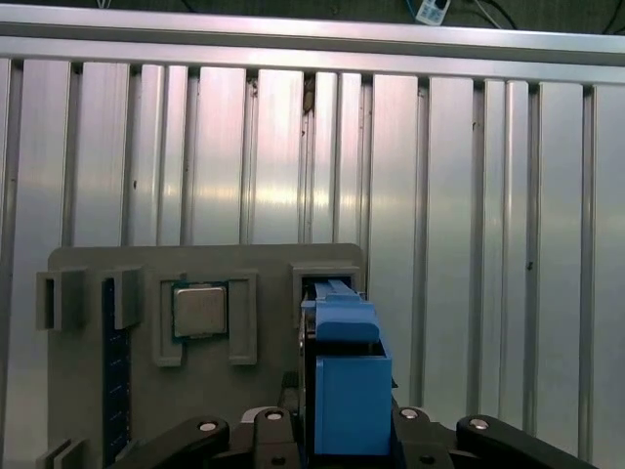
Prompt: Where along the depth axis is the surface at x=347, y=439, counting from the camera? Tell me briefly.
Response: Maybe 4.2 inches.

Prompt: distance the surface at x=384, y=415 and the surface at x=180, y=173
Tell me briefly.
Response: Somewhere around 8.4 inches.

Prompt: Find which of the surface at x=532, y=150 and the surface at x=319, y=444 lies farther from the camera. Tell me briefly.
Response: The surface at x=532, y=150.

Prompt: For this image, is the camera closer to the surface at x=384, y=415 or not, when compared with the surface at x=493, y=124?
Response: Yes.

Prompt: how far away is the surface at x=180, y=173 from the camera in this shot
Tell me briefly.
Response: The surface at x=180, y=173 sits about 10.4 inches away.

